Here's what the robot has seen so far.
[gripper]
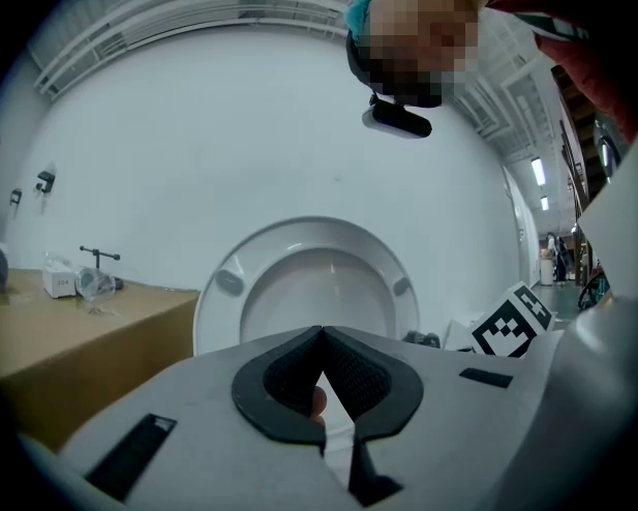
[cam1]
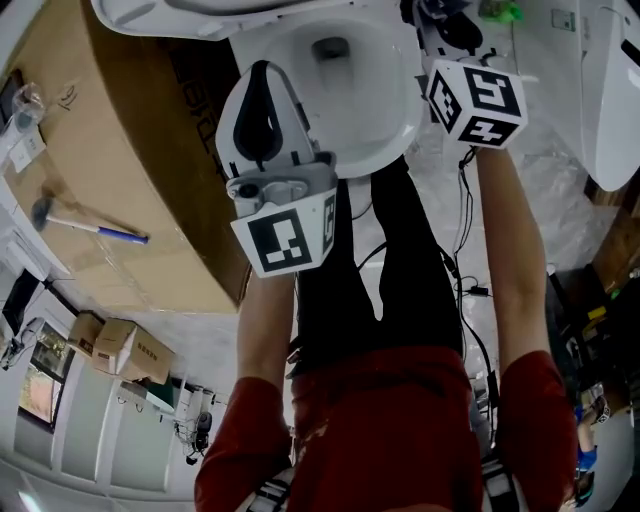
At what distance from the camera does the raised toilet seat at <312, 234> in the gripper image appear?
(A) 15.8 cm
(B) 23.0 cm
B

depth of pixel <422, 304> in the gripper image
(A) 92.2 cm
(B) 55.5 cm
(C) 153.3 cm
B

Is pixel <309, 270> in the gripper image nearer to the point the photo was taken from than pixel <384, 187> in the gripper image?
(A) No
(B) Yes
B

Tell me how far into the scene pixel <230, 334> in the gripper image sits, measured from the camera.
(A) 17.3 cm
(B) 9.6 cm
A

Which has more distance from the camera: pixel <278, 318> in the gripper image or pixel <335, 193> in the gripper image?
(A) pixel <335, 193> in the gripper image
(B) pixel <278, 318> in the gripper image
A

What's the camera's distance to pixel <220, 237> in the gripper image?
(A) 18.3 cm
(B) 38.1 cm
B

